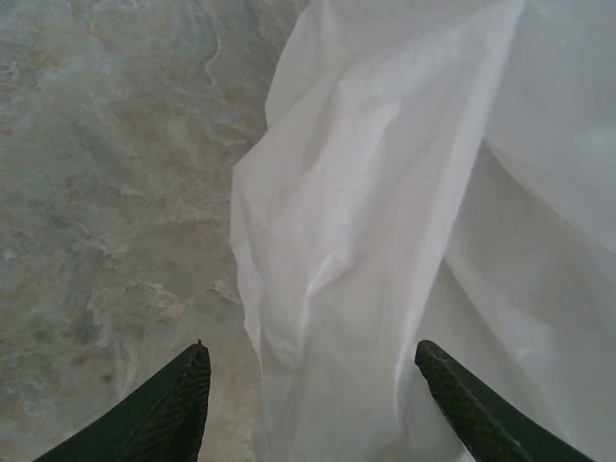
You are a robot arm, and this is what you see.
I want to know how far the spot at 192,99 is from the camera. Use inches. 11.7
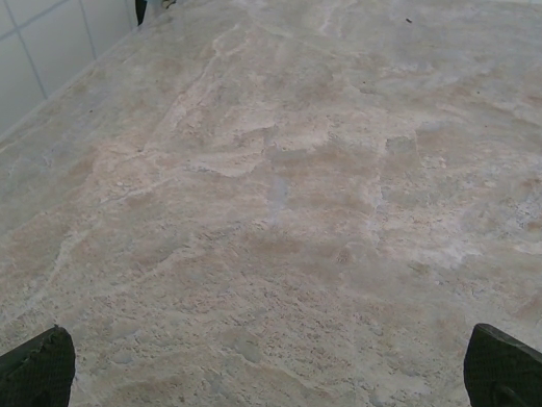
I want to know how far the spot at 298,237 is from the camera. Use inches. 7.5
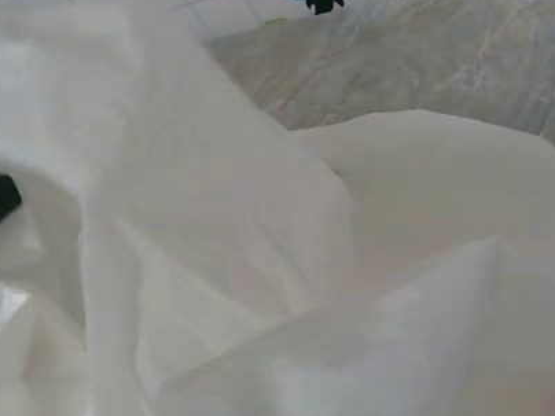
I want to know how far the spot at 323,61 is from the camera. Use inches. 20.1
